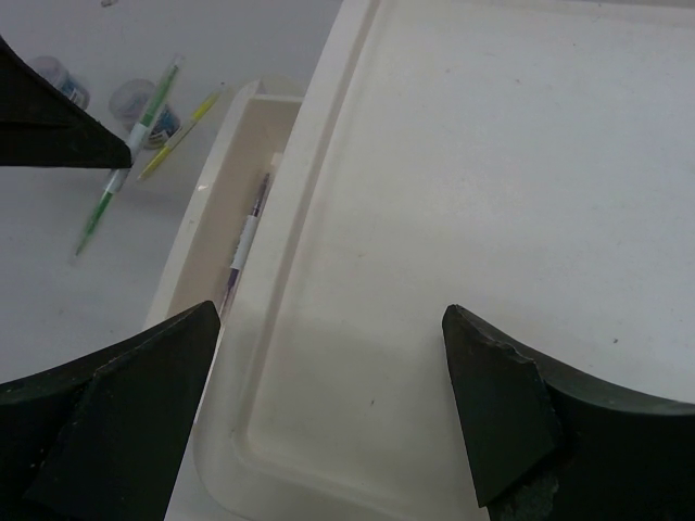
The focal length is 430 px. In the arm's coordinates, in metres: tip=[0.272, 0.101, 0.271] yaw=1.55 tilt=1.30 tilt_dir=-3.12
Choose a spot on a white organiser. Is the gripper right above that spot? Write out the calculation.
White organiser: at (489, 157)
Going straight down, the gripper lands at: (334, 323)
Error right in the image ≈ 0.065 m
Error up in the image ≈ 0.070 m
Image right, in the arm's axes = (cos(yaw), sin(yaw)) = (cos(1.55), sin(1.55)) = (0.021, 1.000)
Image up, in the arm's axes = (-sin(yaw), cos(yaw)) = (-1.000, 0.021)
Move = error right × image right + error up × image up = 0.065 × (0.021, 1.000) + 0.070 × (-1.000, 0.021) = (-0.069, 0.066) m
New position = tip + move = (0.272, 0.101) + (-0.069, 0.066) = (0.203, 0.167) m
Length of the move = √((-0.069)² + 0.066²) = 0.095 m
Lined up (within 0.02 m)? 0.095 ≥ 0.02, so no
